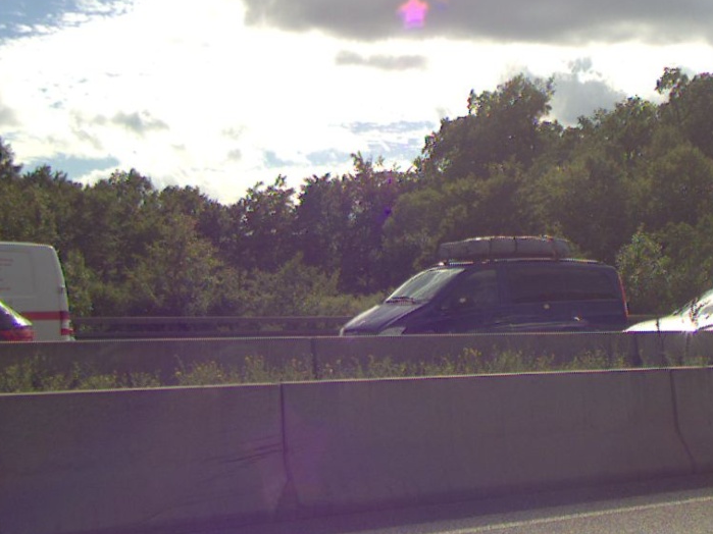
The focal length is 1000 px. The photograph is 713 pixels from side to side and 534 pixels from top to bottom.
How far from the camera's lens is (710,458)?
318 inches

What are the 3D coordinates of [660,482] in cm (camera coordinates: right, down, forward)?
(223, 152, 732)

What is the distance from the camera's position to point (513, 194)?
140 feet

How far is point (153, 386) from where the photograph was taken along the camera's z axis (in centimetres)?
612

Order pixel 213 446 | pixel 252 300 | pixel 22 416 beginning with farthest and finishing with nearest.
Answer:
pixel 252 300 > pixel 213 446 > pixel 22 416

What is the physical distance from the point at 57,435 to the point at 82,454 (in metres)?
0.17

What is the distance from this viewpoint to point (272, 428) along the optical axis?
6.41 meters

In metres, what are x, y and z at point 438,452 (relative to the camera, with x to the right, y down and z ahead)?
(0.56, 1.23, 6.91)

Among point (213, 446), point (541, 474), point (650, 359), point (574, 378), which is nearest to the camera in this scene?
point (213, 446)

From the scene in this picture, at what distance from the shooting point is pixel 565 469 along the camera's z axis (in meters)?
7.39

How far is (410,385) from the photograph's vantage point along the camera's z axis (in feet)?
23.0

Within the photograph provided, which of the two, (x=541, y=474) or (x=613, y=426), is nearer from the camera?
(x=541, y=474)

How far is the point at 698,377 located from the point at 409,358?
2.54m

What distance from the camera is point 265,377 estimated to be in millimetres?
6428

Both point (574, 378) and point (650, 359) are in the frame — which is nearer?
point (574, 378)

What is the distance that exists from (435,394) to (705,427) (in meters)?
2.68

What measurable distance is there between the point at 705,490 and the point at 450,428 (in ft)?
6.01

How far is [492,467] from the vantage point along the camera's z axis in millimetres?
7023

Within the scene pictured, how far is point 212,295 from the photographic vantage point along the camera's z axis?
119ft

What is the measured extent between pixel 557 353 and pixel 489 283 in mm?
7893

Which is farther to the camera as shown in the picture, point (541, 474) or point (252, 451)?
point (541, 474)

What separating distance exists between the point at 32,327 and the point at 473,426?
3.93m

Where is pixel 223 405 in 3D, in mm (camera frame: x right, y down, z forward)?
(-824, 828, 6277)
